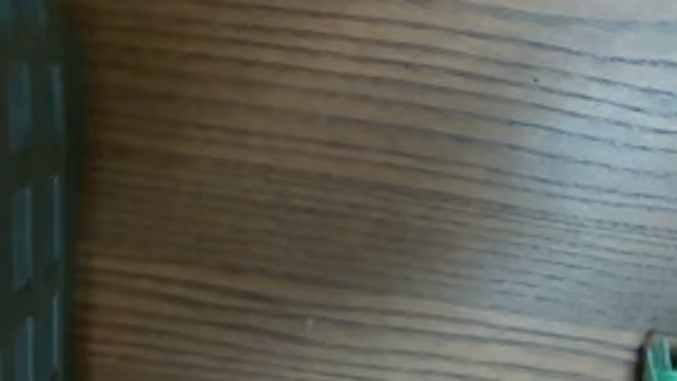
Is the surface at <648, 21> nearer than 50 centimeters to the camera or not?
yes

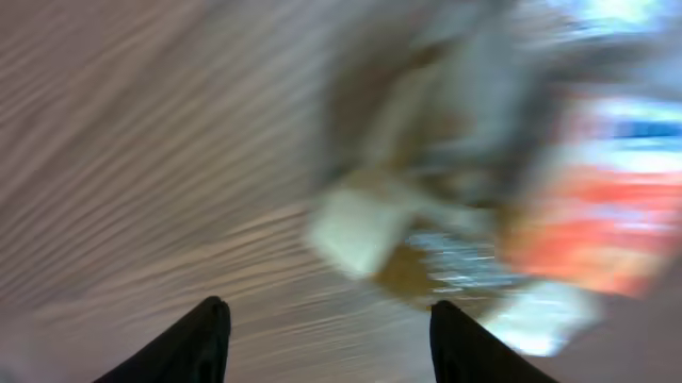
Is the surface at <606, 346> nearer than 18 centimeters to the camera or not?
no

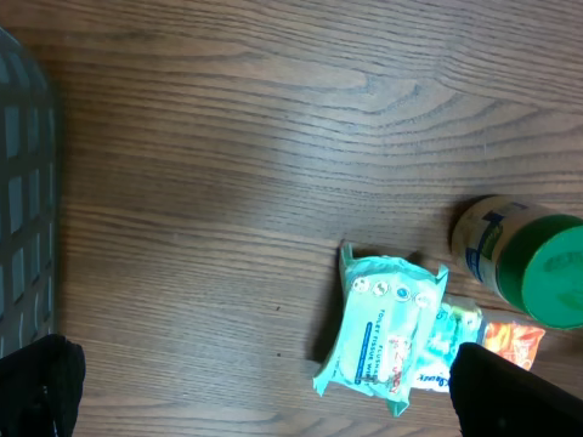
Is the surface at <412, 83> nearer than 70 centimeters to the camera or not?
yes

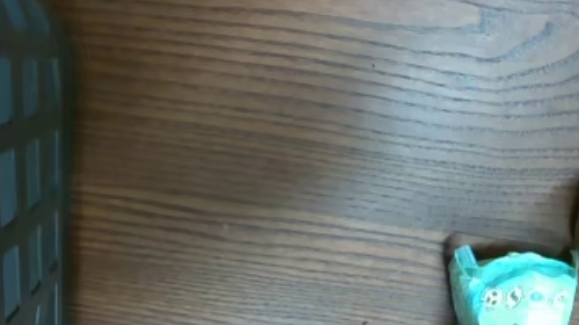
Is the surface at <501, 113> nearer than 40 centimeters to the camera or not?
yes

